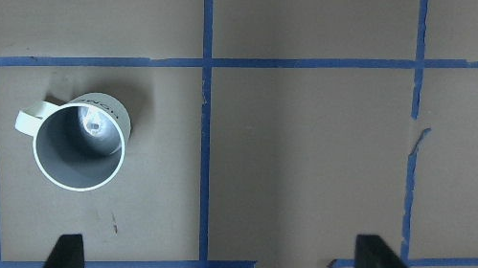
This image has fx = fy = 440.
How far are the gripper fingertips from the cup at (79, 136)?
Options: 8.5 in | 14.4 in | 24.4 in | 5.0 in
14.4 in
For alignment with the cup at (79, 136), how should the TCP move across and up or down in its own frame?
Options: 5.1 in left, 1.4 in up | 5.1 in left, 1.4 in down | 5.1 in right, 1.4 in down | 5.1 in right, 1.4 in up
5.1 in left, 1.4 in down
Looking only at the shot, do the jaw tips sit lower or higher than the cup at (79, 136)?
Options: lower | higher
lower
